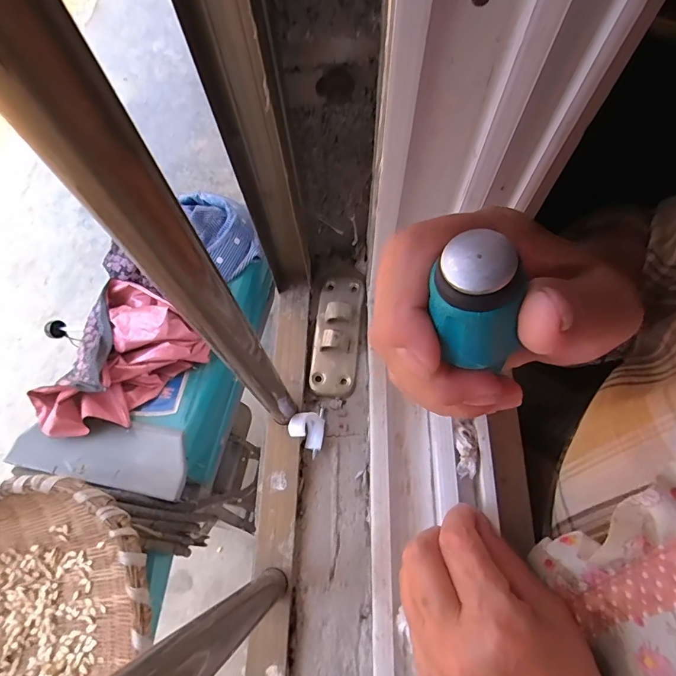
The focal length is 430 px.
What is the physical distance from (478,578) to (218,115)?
0.252m

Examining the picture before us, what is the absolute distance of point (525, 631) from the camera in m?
0.189

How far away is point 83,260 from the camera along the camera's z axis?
146.2 cm

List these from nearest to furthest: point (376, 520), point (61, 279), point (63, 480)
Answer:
point (376, 520) < point (63, 480) < point (61, 279)

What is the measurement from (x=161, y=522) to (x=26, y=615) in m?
0.206

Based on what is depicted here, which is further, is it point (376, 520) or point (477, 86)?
point (376, 520)

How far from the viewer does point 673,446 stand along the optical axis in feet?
0.678

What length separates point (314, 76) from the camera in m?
0.224

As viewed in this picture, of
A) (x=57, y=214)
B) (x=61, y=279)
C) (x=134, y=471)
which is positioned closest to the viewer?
(x=134, y=471)

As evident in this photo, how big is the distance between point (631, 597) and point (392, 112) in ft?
0.832

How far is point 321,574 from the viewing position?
0.283 metres

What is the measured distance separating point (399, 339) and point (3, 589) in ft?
2.413

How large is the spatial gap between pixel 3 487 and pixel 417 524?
0.538m

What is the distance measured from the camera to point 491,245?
112 millimetres

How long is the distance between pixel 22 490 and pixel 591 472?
2.029 ft

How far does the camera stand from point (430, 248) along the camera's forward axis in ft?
0.424

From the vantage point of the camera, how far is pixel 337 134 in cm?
26.7

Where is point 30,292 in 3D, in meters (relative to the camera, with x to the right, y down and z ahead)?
(-1.039, -0.155, 1.438)

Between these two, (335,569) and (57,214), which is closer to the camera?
(335,569)

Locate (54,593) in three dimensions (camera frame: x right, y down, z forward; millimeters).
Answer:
(-387, 348, 579)

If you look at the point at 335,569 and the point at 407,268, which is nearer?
the point at 407,268

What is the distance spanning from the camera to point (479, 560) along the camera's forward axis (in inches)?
8.25

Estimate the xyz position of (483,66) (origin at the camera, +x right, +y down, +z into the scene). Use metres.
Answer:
(0.062, -0.115, 0.181)
